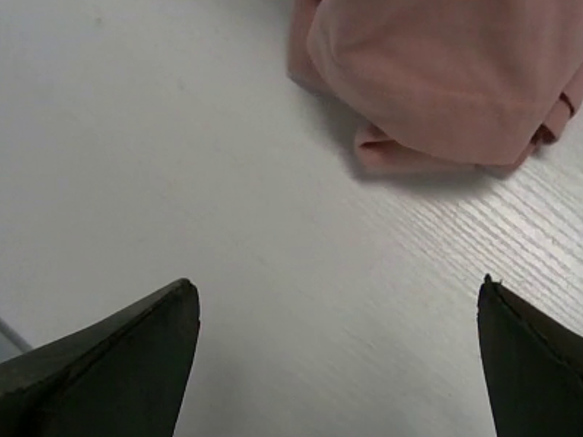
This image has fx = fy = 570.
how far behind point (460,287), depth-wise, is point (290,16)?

3.5 cm.

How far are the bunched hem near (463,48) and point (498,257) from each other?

About 8.9 cm, straight-line.

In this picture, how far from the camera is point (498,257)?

23.4 cm, roughly.

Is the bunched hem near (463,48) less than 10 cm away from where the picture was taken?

no

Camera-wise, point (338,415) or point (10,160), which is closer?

That's point (338,415).

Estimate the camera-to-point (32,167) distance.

About 28.1 cm.

